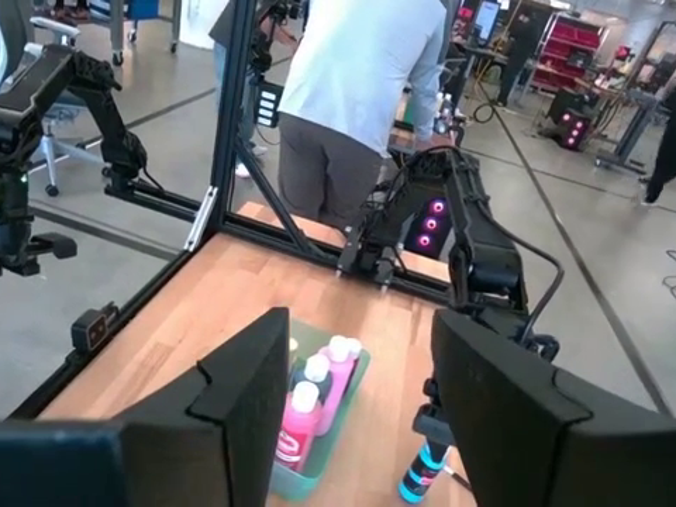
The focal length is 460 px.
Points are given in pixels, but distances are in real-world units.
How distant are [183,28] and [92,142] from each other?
2999mm

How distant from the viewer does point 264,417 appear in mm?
79

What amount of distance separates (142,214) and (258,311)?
196.1 cm

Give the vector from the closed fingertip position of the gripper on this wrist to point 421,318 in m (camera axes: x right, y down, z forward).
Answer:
(0.167, 0.119, 0.855)

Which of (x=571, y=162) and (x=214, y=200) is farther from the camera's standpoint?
(x=571, y=162)

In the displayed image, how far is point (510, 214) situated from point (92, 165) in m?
3.169

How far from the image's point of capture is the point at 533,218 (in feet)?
12.780

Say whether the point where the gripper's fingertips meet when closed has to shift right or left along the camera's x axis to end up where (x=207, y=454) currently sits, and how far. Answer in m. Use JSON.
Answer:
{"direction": "left", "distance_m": 0.022}

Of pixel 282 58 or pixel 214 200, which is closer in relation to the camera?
pixel 214 200

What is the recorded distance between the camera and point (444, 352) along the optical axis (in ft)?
0.332

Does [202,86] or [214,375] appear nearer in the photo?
[214,375]

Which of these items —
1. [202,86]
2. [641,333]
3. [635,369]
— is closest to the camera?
[635,369]

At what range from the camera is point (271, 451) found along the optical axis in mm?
89

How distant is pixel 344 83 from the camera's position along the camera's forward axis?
156.8 centimetres

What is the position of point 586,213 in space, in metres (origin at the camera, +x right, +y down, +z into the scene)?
(2.353, -0.383, 4.394)

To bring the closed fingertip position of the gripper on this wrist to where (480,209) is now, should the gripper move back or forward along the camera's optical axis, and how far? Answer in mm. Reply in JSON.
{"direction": "forward", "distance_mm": 470}

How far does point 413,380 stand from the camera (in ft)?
2.646

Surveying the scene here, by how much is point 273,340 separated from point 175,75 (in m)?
5.277

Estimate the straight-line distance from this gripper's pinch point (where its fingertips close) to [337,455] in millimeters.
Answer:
596

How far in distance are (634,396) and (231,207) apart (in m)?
2.231

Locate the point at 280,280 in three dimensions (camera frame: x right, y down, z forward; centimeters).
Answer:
(-12.0, 5.7, 95.2)

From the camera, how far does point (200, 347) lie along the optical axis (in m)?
0.745

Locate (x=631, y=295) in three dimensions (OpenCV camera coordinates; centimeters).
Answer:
(201.0, 28.4, 318.5)

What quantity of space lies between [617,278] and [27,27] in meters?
4.010

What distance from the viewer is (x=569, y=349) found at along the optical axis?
2475mm

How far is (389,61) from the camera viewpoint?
61.29 inches

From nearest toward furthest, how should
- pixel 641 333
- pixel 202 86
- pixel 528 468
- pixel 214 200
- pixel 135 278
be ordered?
pixel 528 468 → pixel 214 200 → pixel 135 278 → pixel 641 333 → pixel 202 86
